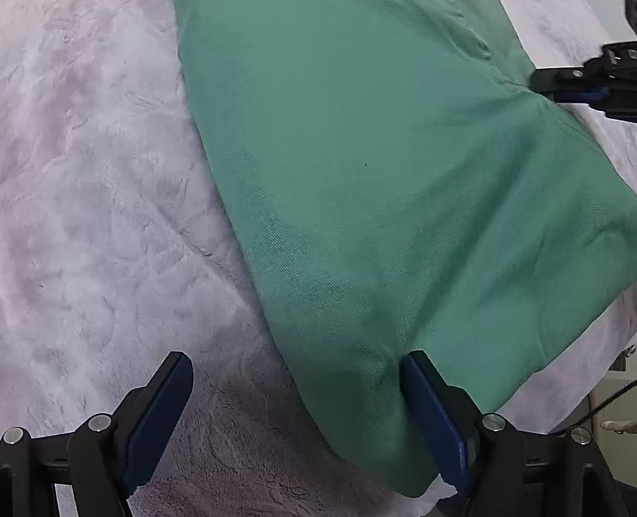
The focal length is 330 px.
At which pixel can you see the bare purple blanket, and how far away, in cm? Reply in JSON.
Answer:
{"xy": [25, 170], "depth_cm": 11.5}

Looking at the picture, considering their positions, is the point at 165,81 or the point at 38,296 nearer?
the point at 38,296

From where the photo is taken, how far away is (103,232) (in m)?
0.120

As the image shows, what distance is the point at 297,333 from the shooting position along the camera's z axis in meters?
0.115

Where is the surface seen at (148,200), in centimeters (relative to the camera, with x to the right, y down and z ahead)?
(-7.5, -2.6, 12.9)

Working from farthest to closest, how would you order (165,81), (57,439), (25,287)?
1. (165,81)
2. (25,287)
3. (57,439)

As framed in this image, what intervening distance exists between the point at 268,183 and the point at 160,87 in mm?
98

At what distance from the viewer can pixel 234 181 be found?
0.121 meters

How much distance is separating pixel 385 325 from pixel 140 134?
14.2 cm

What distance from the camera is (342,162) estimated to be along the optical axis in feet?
0.400

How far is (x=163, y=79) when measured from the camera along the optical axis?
14.9cm

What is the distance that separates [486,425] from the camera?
70 millimetres

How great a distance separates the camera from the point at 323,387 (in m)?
0.113

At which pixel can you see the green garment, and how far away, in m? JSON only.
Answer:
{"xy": [389, 161], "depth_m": 0.126}

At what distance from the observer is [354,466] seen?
125mm

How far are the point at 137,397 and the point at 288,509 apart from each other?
90mm

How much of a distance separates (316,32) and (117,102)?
109 millimetres

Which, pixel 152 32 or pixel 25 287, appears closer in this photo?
pixel 25 287

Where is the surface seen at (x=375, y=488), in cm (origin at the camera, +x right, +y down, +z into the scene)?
(2.9, 10.9, 12.6)
